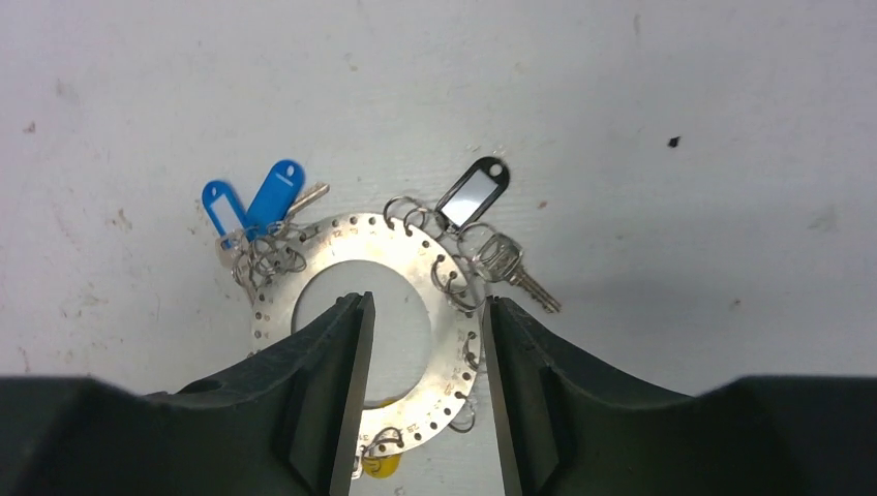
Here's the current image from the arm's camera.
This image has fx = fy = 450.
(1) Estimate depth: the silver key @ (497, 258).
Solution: 24.2 cm
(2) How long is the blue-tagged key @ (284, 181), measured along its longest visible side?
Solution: 5.4 cm
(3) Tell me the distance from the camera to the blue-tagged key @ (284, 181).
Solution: 26.5 cm
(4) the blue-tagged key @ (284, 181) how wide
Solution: 2.2 cm
